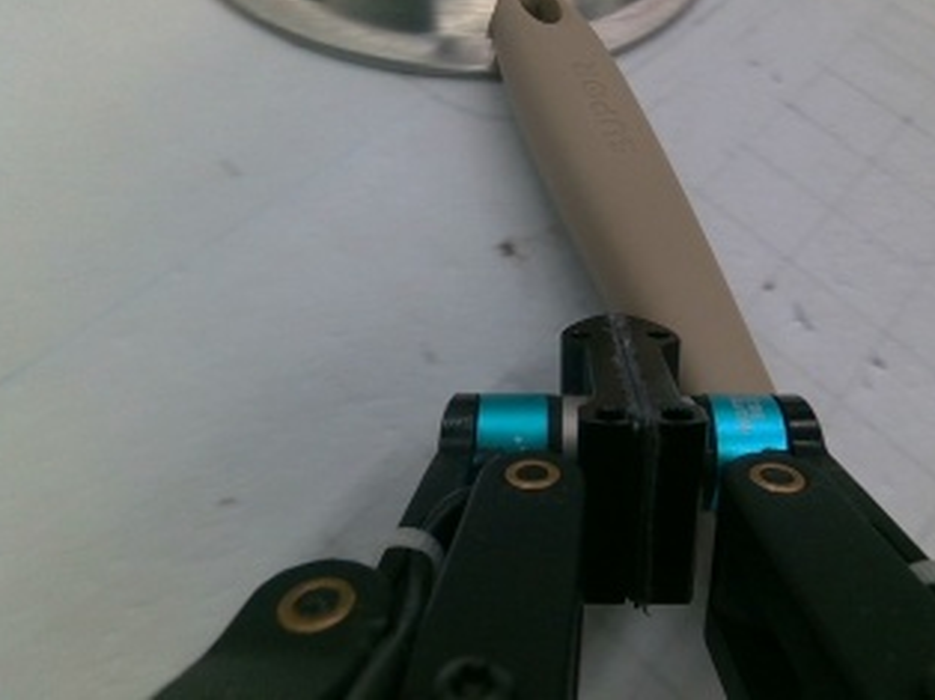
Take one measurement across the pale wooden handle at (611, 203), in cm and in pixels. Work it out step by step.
Real span ~ 1.9 cm
Endpoints: (566, 226), (672, 172)
Apparent span = sqrt((672 - 566)**2 + (226 - 172)**2) = 119 px
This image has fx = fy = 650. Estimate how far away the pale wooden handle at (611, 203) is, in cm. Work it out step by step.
Distance from the camera = focal length * real span / apparent span = 650 * 1.9 / 119 = 10.4 cm
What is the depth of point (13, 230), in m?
0.116
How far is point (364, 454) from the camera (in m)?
0.106
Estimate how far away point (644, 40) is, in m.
0.160
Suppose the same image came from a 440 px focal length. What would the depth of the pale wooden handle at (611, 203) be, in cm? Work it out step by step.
Distance from the camera = focal length * real span / apparent span = 440 * 1.9 / 119 = 7.0 cm
